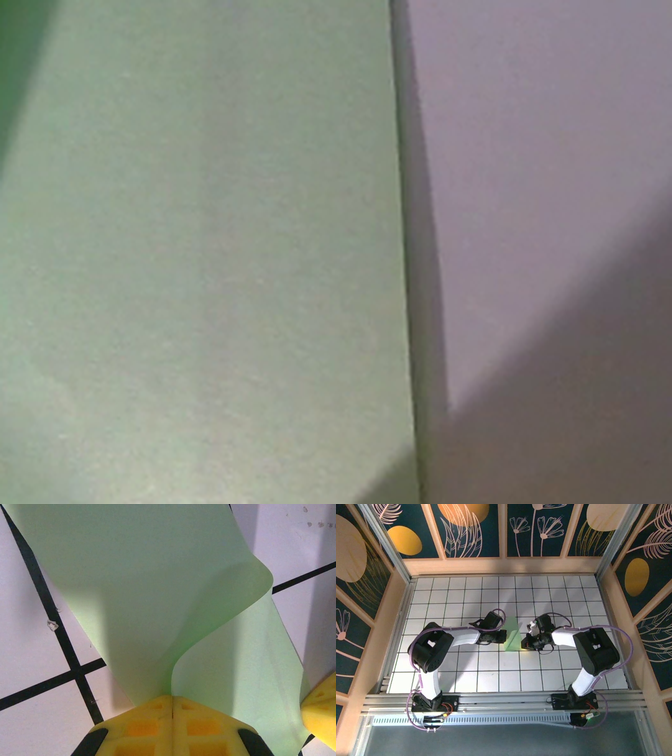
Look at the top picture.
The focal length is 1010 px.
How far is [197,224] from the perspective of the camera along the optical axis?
8.7 cm

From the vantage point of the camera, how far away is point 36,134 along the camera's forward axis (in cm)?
9.8

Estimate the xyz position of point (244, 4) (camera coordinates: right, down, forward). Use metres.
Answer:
(-0.007, -0.019, 0.079)

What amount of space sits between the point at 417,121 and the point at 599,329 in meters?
0.02

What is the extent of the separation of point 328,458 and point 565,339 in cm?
2.5

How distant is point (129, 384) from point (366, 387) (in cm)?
2.9

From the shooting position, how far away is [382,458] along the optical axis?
8.1 cm

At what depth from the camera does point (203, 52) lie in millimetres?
82

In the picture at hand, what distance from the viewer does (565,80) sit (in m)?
0.07

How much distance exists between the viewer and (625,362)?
6.7 cm

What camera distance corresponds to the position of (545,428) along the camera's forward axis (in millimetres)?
71

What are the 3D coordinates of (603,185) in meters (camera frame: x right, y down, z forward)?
(0.017, -0.004, 0.065)

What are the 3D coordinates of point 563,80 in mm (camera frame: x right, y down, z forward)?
(14, -11, 65)

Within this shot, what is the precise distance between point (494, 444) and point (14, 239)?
56mm

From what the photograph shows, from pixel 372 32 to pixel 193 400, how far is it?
3.9 centimetres

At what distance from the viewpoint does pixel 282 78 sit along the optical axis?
78 millimetres

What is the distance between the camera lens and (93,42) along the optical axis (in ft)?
0.29
